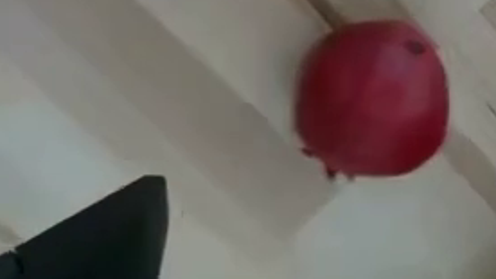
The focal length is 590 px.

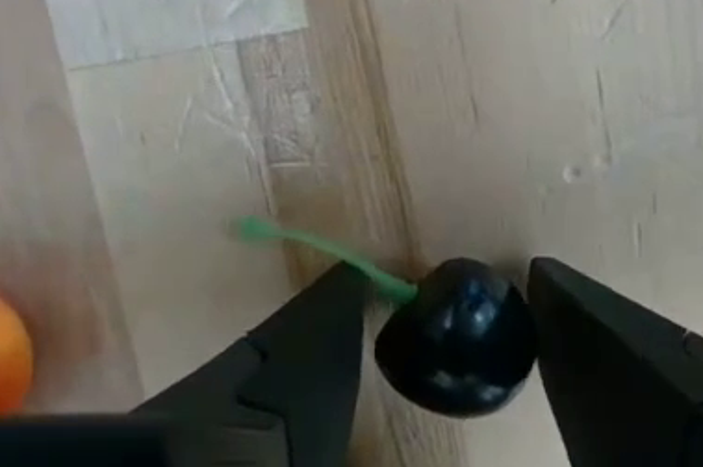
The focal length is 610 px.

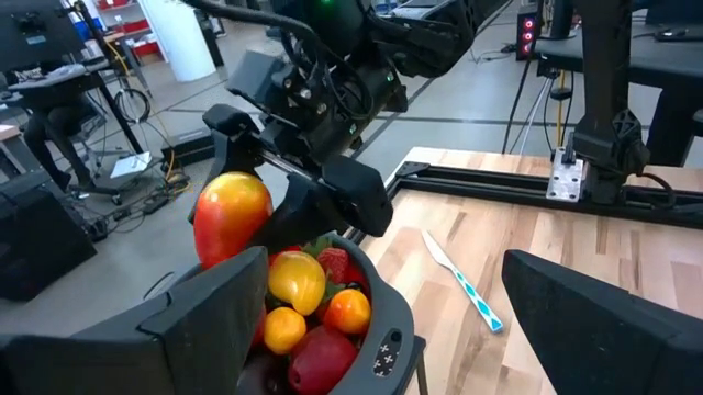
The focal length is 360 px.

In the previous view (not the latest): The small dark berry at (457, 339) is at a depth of 9.4 centimetres.
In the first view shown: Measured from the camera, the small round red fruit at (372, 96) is 16.5 centimetres away.
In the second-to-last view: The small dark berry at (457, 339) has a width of 2.2 centimetres.
